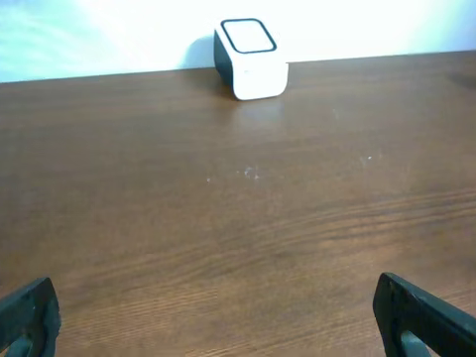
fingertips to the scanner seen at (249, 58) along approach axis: 42.3 cm
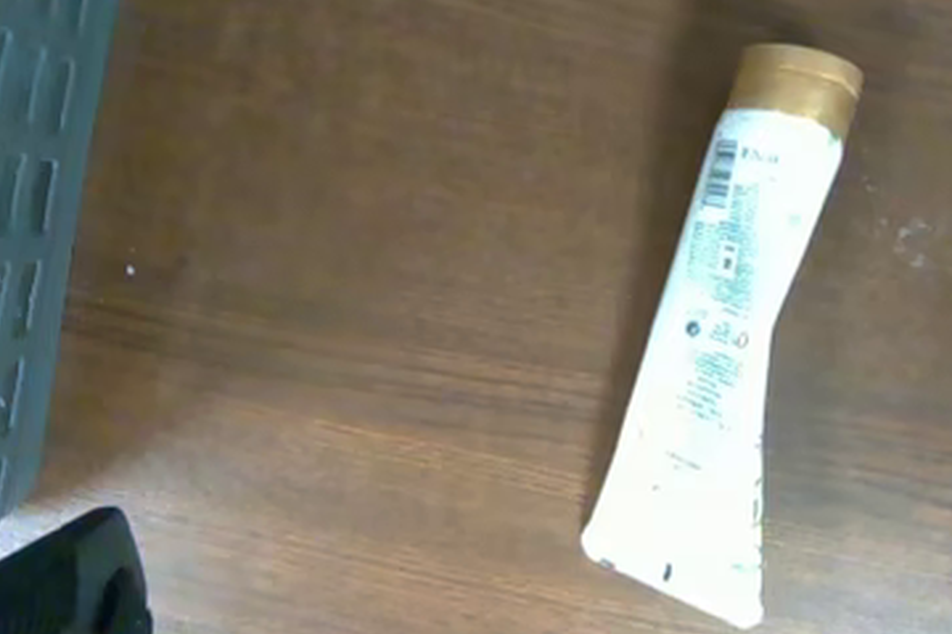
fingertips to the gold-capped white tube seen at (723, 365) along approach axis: 19.3 cm
